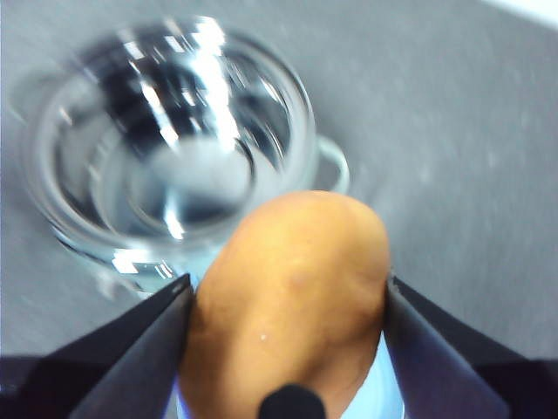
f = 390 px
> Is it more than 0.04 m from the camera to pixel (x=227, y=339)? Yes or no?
yes
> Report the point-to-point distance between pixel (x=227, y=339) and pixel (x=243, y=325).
~0.006 m
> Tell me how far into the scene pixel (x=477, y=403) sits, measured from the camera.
~0.077 m
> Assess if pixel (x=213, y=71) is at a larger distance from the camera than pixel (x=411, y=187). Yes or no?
no
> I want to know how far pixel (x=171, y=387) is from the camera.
~0.111 m
